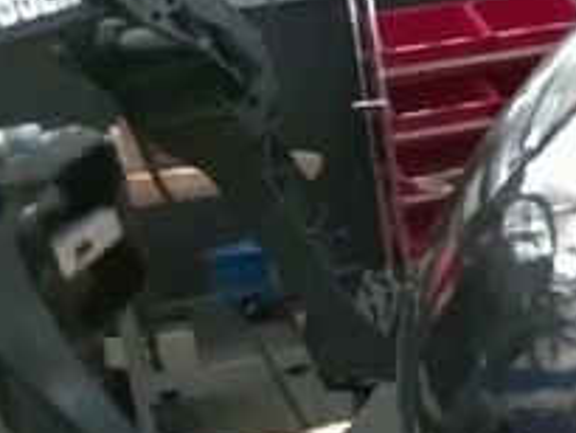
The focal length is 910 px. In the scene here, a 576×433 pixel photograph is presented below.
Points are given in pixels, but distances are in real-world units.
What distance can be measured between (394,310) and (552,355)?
598 mm

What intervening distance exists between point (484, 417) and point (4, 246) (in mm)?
169

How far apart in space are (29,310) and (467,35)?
4243mm

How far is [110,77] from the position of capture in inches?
18.41

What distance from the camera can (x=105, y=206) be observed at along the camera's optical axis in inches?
10.00

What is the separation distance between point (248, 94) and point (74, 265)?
267mm

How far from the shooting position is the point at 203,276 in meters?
3.704

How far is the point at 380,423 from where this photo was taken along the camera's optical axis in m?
0.092

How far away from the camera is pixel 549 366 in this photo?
6.7 cm

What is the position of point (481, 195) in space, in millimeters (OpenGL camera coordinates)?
(17, 2, -78)

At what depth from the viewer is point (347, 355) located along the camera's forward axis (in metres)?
0.645

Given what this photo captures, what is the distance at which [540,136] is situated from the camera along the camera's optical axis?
0.074 metres

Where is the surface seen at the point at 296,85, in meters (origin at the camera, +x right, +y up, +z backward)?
(0.048, 0.632, -4.477)

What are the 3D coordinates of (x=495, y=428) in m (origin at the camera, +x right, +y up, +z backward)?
(0.016, -0.017, -0.069)

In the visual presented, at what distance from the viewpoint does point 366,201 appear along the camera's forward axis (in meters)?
4.548

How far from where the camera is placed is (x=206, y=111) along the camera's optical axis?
491mm
